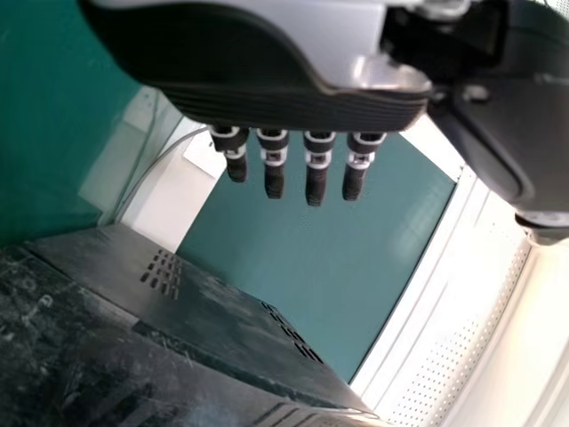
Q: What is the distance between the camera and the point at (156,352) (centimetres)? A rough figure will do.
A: 13 cm
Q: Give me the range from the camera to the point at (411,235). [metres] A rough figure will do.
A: 0.62 m
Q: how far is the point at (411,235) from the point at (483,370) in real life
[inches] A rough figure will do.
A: 15 in
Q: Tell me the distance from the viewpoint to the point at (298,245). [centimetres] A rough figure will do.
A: 53 cm
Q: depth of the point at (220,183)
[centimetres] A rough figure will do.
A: 49 cm
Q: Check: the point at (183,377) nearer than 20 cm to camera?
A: Yes
